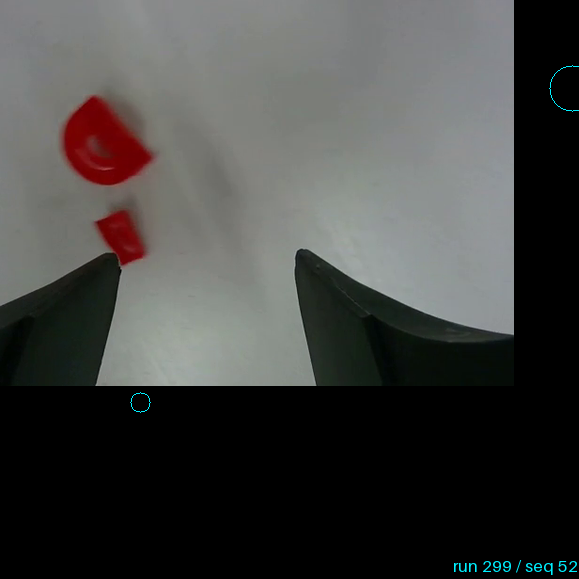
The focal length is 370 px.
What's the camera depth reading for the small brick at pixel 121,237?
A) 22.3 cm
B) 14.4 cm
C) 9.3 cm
A) 22.3 cm
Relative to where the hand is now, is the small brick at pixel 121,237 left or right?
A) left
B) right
A) left
